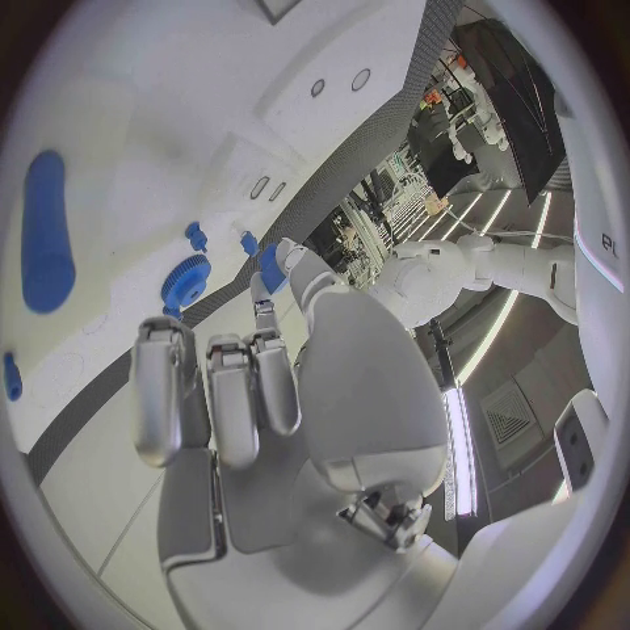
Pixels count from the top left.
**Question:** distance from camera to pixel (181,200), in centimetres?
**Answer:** about 9.6 centimetres

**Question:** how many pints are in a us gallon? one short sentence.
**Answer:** there are 8 pints in a us gallon.

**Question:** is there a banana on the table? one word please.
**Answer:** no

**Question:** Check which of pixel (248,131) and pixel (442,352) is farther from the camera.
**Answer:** pixel (442,352)

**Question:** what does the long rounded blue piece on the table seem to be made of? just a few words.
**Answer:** looks like plastic

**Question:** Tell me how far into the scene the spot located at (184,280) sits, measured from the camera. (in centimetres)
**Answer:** about 15.9 centimetres

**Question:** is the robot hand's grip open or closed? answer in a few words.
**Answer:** thumb and finger pinched closed

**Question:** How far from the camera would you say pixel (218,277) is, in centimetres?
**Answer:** about 27.6 centimetres

